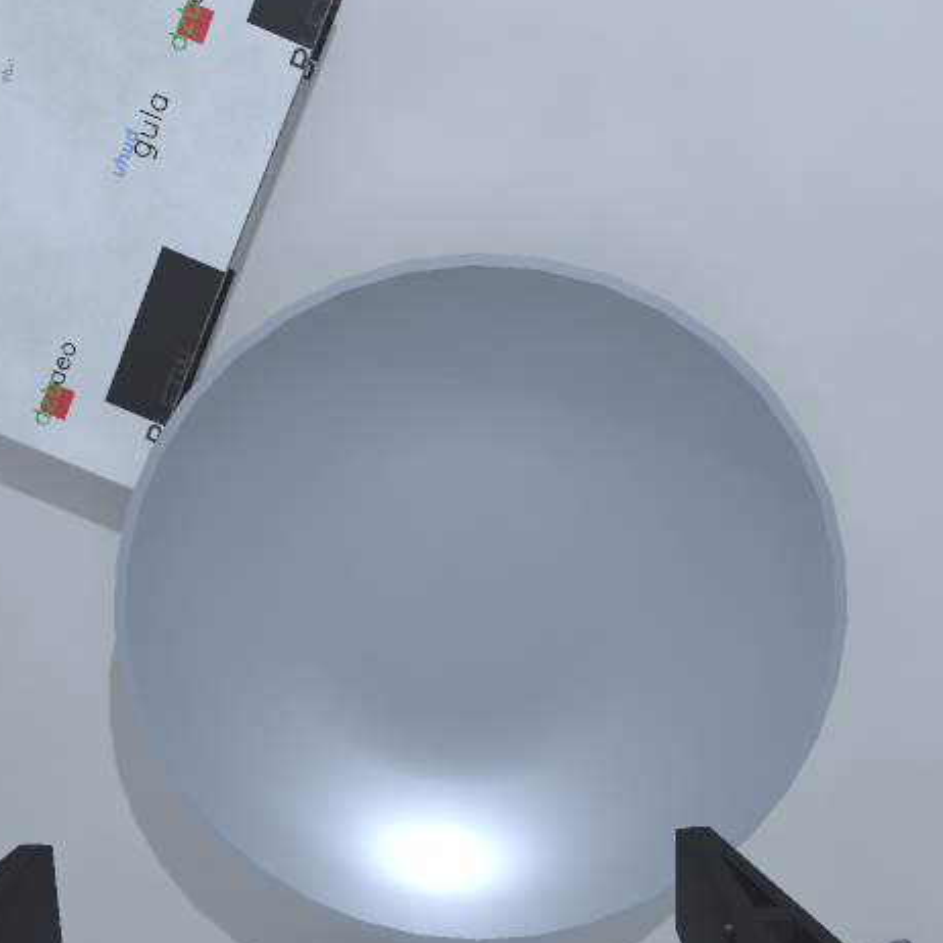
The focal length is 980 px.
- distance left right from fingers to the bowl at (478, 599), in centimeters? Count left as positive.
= -2.8
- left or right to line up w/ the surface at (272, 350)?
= left
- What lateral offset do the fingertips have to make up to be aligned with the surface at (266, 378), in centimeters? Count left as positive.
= 3.0
